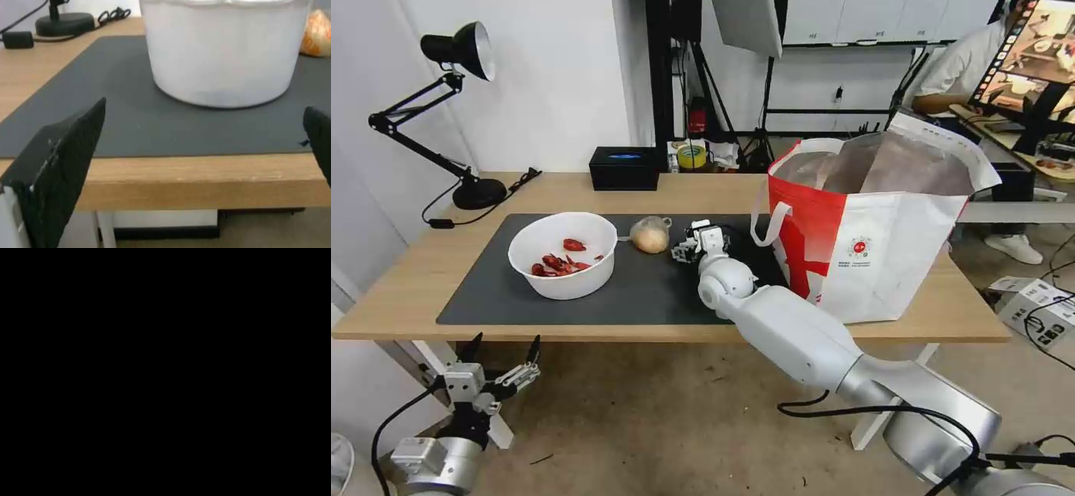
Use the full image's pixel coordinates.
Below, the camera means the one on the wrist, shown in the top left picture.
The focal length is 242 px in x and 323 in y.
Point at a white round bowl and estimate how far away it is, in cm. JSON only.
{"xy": [224, 41], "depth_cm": 22.3}
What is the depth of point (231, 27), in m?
0.216
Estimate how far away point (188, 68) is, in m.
0.249
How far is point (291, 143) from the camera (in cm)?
21.6
